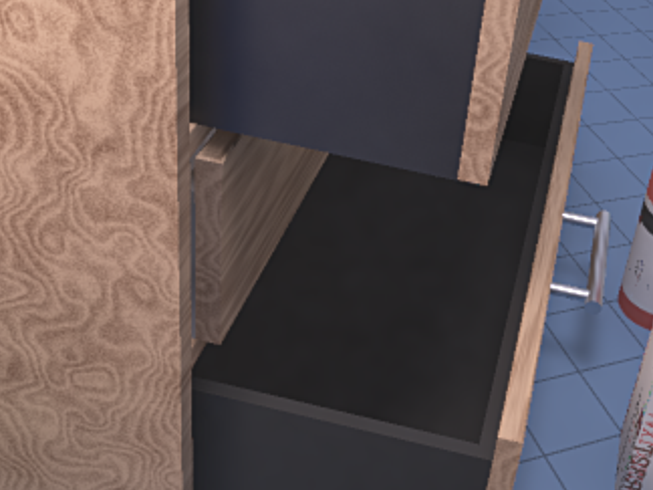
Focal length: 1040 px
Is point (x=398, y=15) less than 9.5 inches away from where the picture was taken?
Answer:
No
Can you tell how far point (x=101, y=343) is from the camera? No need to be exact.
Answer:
19 inches
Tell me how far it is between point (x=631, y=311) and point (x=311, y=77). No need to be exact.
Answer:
16 inches
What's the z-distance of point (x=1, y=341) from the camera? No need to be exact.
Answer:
20 inches
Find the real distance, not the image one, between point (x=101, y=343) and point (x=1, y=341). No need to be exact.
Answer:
2 inches
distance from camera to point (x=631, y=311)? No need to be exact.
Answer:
29 inches
